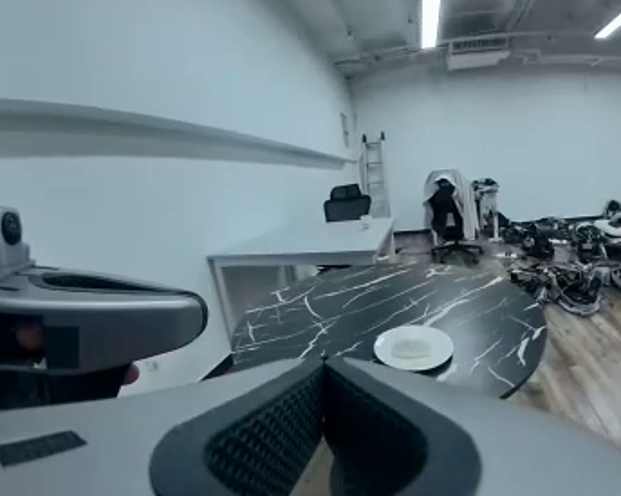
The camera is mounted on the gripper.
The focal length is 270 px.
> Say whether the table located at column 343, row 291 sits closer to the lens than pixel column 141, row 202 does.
Yes.
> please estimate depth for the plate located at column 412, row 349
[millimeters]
Roughly 502 mm.
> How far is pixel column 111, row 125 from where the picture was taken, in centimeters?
Roughly 99.2 cm.
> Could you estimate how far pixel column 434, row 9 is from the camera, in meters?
Roughly 2.001 m.
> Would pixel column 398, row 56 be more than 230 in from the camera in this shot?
No.
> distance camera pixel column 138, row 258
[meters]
Roughly 1.156 m.
